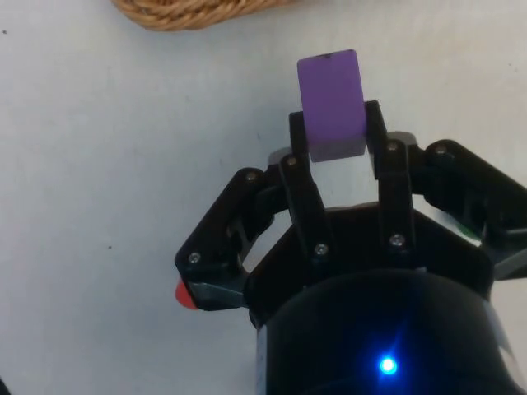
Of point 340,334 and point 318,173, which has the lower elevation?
point 318,173
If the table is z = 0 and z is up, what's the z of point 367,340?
~26.8 centimetres
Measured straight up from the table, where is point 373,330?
~26.5 centimetres
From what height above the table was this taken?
~34.5 centimetres
